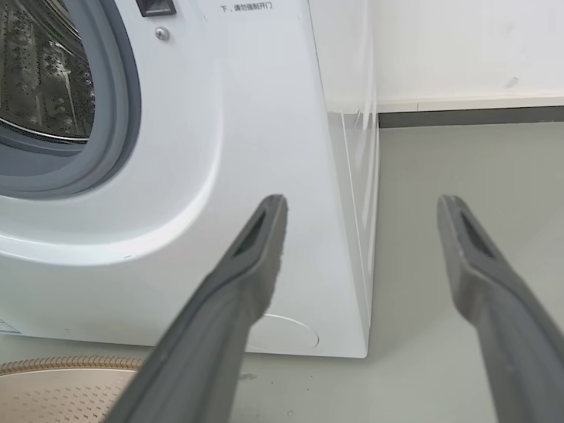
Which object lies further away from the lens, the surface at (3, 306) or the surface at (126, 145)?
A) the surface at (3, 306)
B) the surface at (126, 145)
A
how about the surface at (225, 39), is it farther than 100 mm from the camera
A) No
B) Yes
B
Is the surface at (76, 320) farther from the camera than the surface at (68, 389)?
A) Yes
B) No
A
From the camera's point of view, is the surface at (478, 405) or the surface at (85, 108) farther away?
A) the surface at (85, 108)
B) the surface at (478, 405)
A
